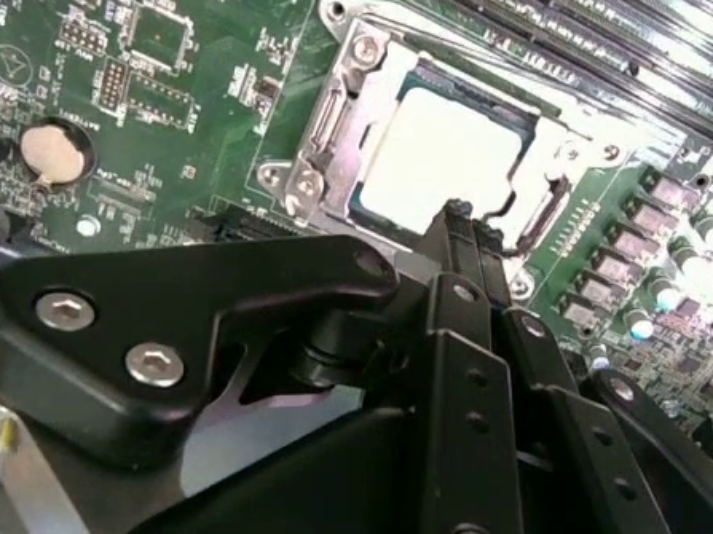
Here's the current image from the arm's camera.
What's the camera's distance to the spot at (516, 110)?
About 189 millimeters.
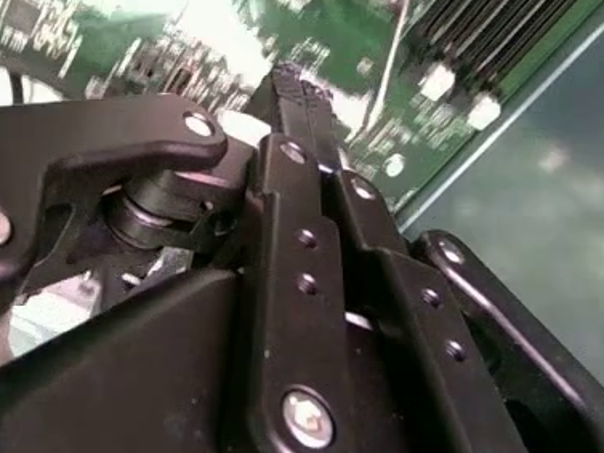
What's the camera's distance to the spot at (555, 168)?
About 231 millimeters.
